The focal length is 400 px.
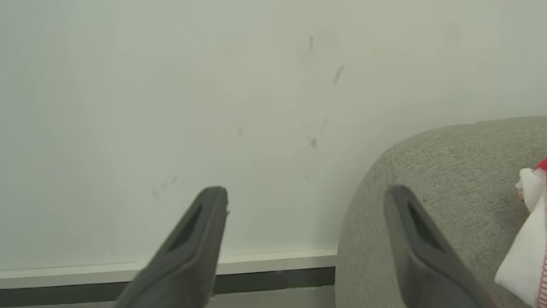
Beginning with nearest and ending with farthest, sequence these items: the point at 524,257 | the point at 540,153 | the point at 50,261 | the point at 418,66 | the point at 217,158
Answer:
the point at 524,257 → the point at 540,153 → the point at 418,66 → the point at 217,158 → the point at 50,261

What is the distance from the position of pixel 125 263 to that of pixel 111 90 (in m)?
0.257

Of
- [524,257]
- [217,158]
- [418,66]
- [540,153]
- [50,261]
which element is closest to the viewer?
[524,257]

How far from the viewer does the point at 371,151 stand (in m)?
0.497

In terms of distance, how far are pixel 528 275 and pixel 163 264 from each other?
0.157 meters

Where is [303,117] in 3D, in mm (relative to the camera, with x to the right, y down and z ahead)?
(37, -44, 479)

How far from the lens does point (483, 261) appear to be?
0.658 ft

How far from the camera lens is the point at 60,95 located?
476 mm

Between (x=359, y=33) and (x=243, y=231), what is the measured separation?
0.994 feet

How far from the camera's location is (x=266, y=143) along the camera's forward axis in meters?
0.496

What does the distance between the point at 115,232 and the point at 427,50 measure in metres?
0.467

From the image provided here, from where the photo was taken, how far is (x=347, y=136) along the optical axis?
1.602 ft

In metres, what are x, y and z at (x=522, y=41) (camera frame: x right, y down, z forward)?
(0.284, -0.131, 0.429)

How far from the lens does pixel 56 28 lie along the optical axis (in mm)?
442

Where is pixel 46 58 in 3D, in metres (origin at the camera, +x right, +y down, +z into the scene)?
(-0.242, -0.102, 0.457)

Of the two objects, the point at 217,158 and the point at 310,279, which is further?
the point at 310,279

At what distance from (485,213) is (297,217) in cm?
33.7

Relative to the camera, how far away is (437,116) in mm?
473

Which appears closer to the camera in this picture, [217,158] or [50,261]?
[217,158]

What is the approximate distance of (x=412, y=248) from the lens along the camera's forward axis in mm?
82

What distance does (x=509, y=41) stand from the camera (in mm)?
429

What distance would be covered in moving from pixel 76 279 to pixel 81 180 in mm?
163

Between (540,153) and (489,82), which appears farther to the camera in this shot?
(489,82)
